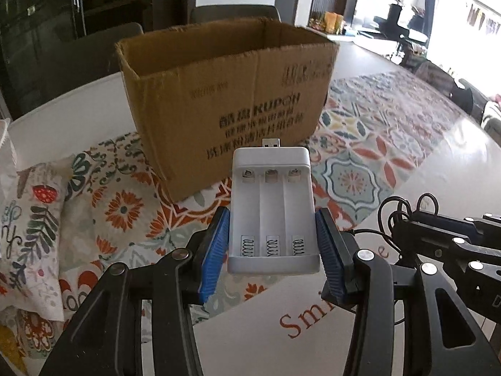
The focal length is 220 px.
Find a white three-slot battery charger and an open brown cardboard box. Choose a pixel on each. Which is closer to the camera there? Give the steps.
White three-slot battery charger: at (273, 207), depth ≈ 12.2 cm
Open brown cardboard box: at (231, 91), depth ≈ 18.2 cm
Comparison: 12.2 < 18.2
Closer: white three-slot battery charger
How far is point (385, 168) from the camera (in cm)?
31.5
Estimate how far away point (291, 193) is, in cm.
12.6
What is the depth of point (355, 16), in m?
2.72
